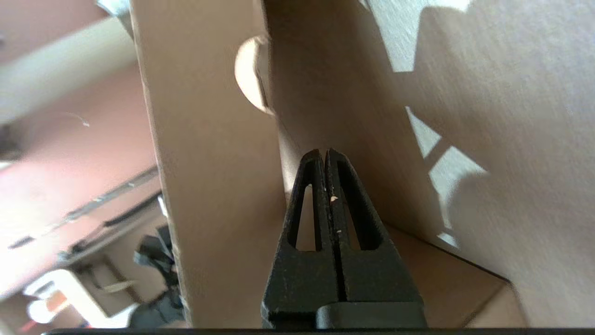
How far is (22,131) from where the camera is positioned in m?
1.282

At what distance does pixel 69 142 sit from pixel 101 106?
20.8 cm

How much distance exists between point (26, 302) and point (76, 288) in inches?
16.84

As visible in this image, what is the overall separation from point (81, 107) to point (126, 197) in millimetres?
448

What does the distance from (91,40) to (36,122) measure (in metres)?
0.567

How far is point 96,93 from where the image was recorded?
1.340 m

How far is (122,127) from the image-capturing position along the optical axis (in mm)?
1371

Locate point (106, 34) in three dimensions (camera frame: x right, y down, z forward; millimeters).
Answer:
(-658, -467, 1022)

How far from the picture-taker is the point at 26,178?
1292 mm

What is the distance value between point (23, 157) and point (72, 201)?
0.271m

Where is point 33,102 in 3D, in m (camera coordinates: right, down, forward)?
(-0.951, -0.242, 1.068)

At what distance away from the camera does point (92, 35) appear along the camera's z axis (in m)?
1.010

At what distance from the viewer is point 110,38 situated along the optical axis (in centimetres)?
102.9

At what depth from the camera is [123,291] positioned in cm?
135.0

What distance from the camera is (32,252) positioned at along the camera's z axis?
1297 millimetres

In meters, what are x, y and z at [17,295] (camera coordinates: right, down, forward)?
(-1.131, 0.506, 1.204)

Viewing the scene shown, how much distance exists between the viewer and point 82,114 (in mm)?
1331

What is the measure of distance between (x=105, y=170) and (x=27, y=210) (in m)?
0.353
